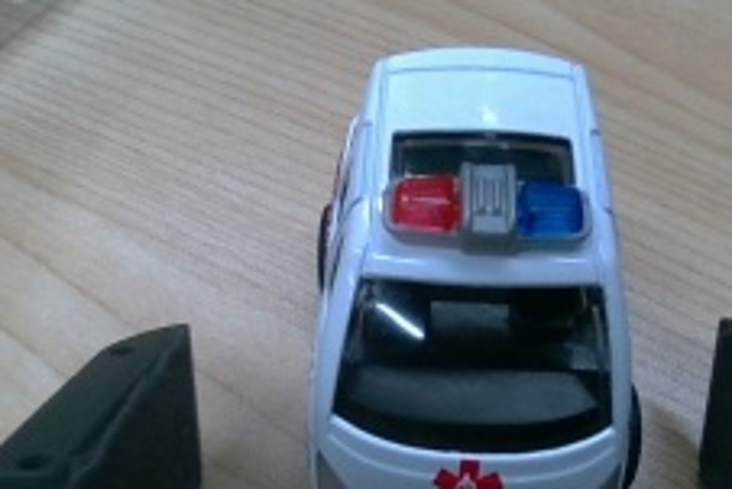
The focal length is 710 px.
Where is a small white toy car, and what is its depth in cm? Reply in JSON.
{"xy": [474, 419], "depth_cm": 8.5}
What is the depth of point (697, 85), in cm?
14.3
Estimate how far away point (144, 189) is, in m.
0.130
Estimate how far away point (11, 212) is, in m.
0.127
